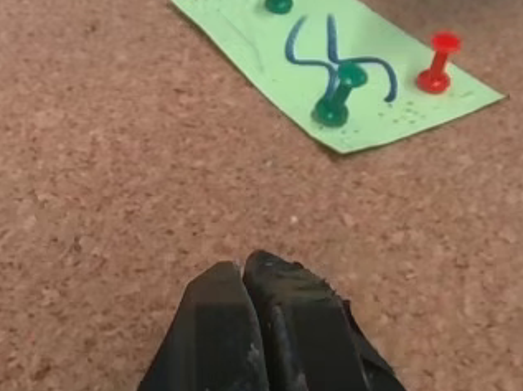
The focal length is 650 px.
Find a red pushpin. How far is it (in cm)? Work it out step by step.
Position in the image: (433, 81)
Edges: (429, 91), (452, 33)
Apparent size = √((452 − 429)² + (91 − 33)²) = 62 px
Real size ≈ 1.5 cm
Depth = focal length × real size ÷ apparent size = 650 × 1.5 ÷ 62 = 15.7 cm
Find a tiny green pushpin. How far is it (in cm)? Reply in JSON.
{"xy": [279, 4], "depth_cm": 17.5}
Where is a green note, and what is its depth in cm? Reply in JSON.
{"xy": [231, 12], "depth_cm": 17.2}
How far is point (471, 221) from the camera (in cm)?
12.5
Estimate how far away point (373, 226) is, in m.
0.122
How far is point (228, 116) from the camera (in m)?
0.142
